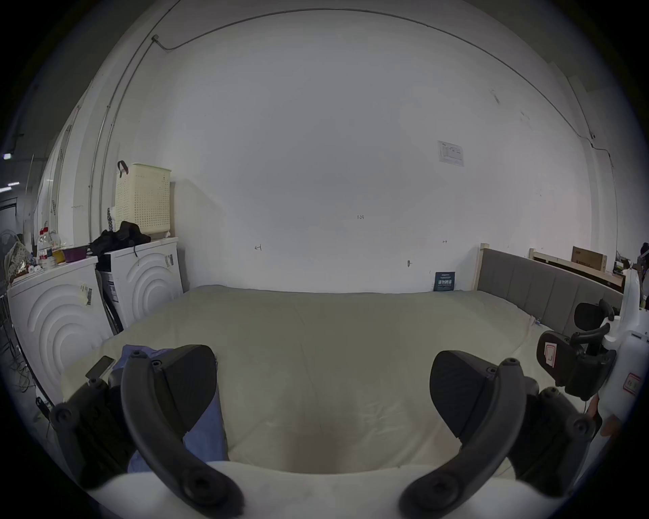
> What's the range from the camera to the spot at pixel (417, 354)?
Depth: 56.0 centimeters.
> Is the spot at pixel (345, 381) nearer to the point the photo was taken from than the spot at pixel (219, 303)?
yes
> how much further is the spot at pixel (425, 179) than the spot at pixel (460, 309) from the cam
My estimate is 23.2 centimeters.
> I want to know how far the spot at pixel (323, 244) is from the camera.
118.2 centimeters, roughly.
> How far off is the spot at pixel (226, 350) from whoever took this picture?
I'd estimate 55.7 centimeters.
